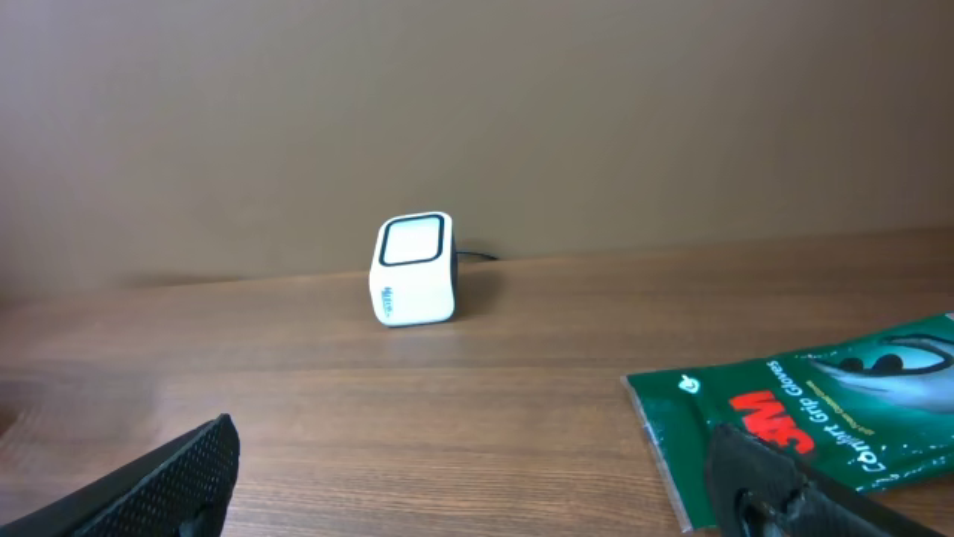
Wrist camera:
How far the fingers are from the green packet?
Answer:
roughly 325 mm
